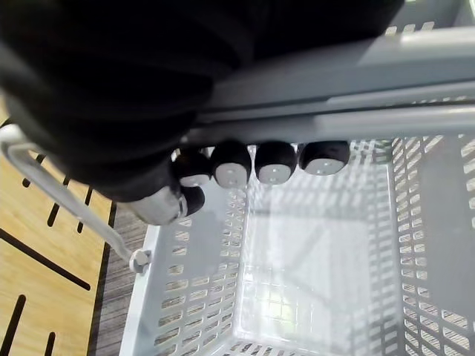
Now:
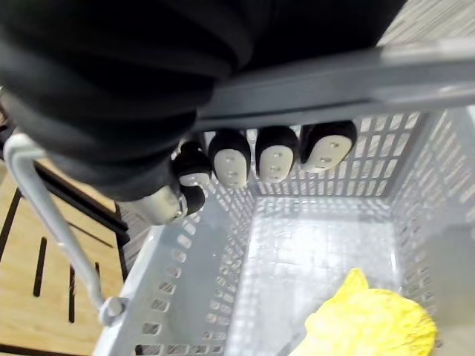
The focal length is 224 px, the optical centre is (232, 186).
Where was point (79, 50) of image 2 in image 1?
on the gripper
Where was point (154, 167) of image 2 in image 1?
on the gripper
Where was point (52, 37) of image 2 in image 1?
on the gripper
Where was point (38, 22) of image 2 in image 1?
on the gripper
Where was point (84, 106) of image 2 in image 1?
on the gripper
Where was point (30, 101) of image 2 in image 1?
on the gripper
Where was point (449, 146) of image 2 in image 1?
out of view
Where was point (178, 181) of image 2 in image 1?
on the gripper
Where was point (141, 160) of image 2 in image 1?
on the gripper
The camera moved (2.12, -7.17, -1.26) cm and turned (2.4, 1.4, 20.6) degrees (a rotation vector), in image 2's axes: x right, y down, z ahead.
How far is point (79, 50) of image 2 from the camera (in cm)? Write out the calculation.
Same point in image 1: it moves with the camera, so can't triangulate
Depth ≈ 4.1 cm
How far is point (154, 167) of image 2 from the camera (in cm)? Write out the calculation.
Same point in image 1: it moves with the camera, so can't triangulate
Depth ≈ 7.0 cm
